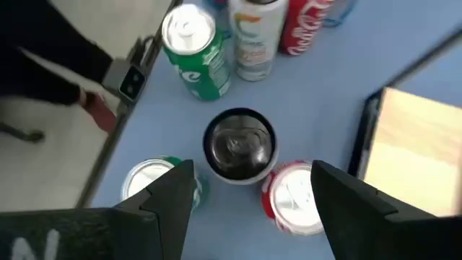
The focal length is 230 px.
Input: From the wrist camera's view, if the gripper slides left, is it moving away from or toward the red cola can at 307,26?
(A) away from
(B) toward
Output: A
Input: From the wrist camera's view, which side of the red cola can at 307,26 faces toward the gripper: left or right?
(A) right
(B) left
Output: B
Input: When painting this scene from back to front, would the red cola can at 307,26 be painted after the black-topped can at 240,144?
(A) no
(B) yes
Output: A
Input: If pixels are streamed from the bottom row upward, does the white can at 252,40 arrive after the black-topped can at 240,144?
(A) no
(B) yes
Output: B
